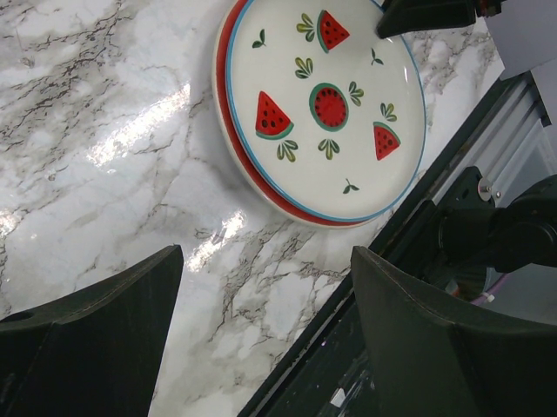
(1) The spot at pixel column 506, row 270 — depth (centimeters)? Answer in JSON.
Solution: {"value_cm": 31.1}
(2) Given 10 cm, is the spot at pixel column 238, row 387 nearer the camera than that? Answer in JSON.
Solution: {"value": false}
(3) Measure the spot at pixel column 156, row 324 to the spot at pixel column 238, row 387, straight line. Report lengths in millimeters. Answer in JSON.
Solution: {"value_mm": 172}
